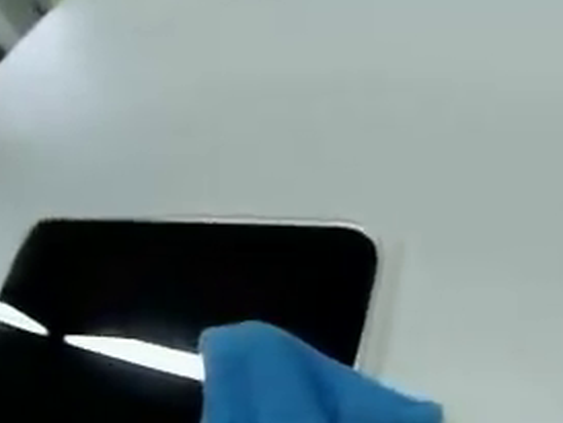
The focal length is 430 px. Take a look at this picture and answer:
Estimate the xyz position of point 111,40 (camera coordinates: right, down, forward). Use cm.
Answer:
(-19.0, -20.1, 44.1)

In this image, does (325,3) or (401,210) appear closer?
(401,210)

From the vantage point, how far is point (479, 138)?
0.600 ft

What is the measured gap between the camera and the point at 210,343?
12.8 centimetres

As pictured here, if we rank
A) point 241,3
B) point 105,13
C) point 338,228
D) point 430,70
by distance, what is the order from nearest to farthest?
point 338,228 → point 430,70 → point 241,3 → point 105,13

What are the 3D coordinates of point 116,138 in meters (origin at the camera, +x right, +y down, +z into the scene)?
(-0.116, -0.054, 0.290)

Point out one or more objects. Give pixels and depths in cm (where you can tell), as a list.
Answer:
- mirror [132, 313]
- blue cloth [296, 415]: 10.2 cm

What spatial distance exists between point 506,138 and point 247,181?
12.5 centimetres

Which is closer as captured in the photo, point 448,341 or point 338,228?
point 448,341

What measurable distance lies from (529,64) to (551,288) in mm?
138

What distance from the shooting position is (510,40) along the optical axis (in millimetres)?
222

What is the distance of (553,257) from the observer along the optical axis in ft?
0.453

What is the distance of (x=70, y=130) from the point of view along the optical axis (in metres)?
0.331

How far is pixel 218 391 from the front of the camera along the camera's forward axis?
0.117 metres

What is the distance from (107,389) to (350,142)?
15.7 centimetres

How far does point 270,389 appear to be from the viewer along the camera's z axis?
110mm

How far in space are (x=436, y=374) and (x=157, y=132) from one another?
0.730 ft

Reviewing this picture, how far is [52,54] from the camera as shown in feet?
1.726
